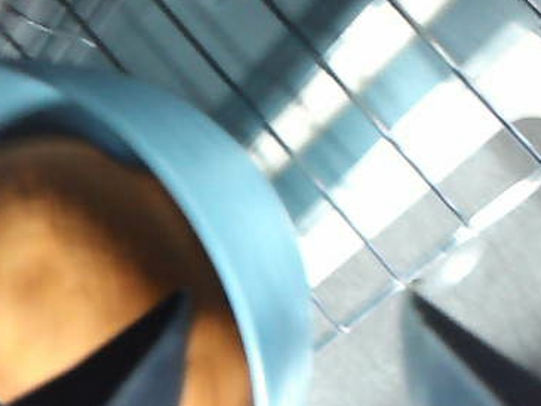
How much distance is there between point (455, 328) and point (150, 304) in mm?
63

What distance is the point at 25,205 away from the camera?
14.1cm

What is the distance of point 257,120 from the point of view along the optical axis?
23.8cm

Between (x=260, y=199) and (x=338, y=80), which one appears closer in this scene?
(x=260, y=199)

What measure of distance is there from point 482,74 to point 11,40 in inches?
7.37

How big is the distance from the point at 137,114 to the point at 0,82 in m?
0.034

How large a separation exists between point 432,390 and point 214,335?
50 mm

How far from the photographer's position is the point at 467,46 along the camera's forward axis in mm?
205

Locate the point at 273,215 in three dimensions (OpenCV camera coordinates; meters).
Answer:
(0.001, 0.003, 0.154)

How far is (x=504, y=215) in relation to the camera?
0.236m

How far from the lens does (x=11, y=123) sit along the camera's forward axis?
15.4 cm

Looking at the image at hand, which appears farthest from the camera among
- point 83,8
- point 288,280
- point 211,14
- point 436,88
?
point 83,8

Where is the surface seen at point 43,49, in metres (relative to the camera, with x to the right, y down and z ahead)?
(-0.092, -0.062, 0.274)

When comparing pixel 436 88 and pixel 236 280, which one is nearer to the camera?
pixel 236 280

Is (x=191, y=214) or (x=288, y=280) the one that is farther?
(x=288, y=280)

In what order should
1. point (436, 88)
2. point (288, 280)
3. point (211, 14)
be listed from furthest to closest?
point (211, 14) > point (436, 88) > point (288, 280)

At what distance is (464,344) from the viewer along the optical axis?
107 mm

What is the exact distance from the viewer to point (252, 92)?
0.236m

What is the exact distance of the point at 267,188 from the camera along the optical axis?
0.161 metres

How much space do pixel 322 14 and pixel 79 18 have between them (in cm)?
10.2

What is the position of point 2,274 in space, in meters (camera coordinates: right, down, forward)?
(-0.055, 0.015, 0.141)

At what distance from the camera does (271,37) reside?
22.8 centimetres

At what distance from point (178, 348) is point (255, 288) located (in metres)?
0.019
